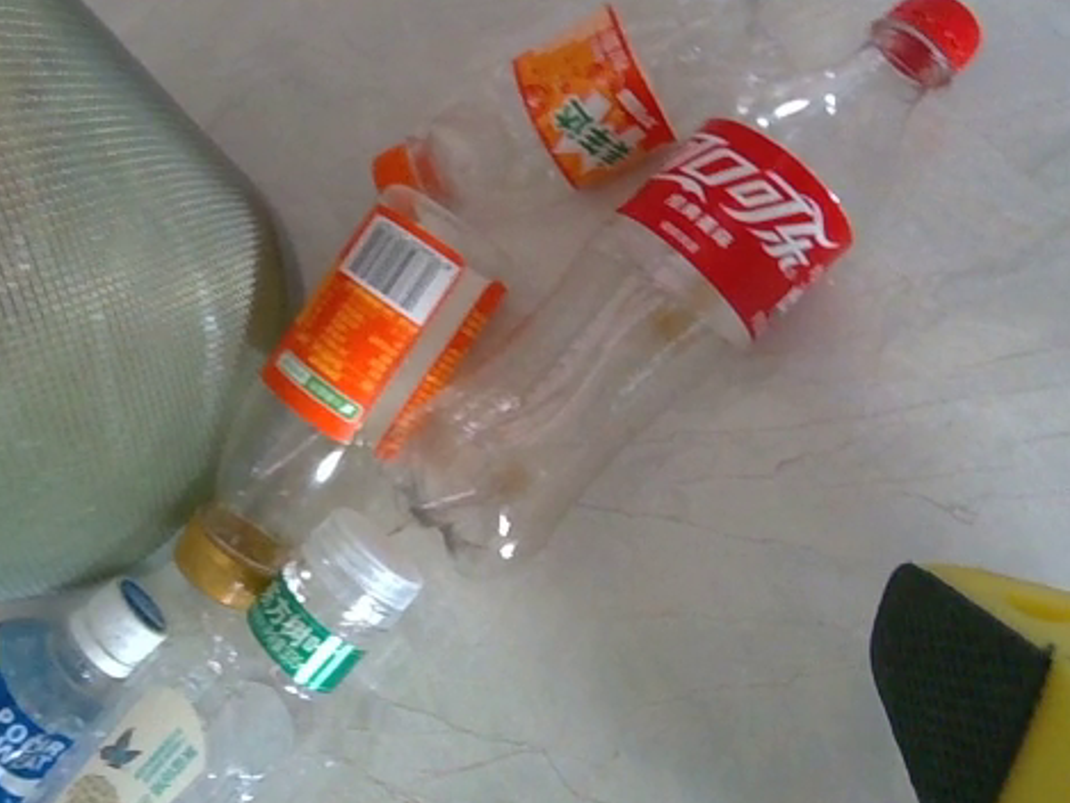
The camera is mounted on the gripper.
> What would the red-labelled cola bottle measure tip to tip?
Approximately 25.4 centimetres.
> Check whether the red-labelled cola bottle measures more than 3 centimetres from side to side. Yes or no?
Yes.
> Guess how far the red-labelled cola bottle is from the lens.
Roughly 27.1 centimetres from the viewpoint.
